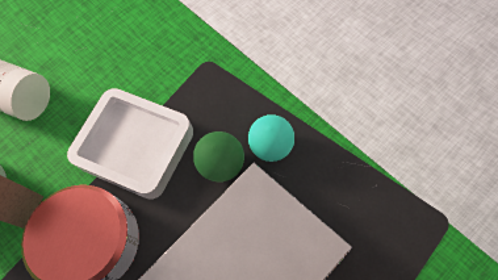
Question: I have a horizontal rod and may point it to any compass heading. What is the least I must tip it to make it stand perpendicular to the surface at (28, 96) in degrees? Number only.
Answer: 0

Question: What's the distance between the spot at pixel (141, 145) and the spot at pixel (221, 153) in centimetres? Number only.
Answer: 9

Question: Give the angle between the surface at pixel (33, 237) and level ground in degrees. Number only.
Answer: 0

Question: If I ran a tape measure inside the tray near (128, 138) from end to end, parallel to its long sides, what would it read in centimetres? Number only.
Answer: 7

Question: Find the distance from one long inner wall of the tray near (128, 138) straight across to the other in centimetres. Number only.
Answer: 6

